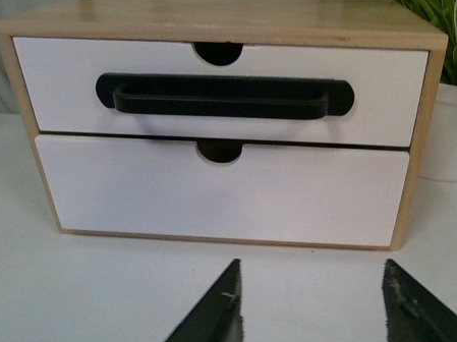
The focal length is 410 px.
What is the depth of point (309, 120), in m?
0.33
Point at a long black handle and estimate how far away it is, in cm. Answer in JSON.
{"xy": [220, 96], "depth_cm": 29.7}
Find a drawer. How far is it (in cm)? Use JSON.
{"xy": [378, 92], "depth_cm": 31.3}
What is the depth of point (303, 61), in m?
0.30
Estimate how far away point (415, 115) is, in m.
0.32
